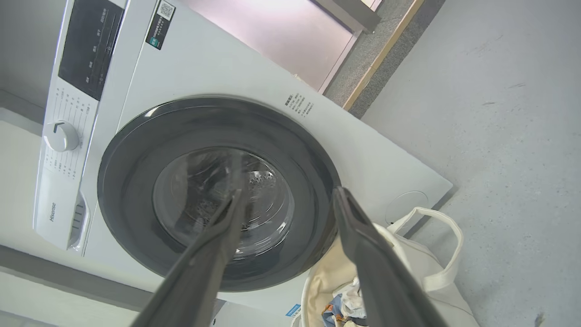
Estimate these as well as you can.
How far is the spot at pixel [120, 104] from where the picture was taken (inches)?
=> 14.7
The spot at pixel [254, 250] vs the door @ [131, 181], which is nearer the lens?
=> door @ [131, 181]
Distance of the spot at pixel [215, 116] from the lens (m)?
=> 0.362
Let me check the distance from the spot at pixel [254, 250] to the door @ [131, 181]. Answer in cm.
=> 31.0
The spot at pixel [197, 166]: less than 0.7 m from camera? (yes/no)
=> yes
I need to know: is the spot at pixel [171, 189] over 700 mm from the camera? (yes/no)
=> no
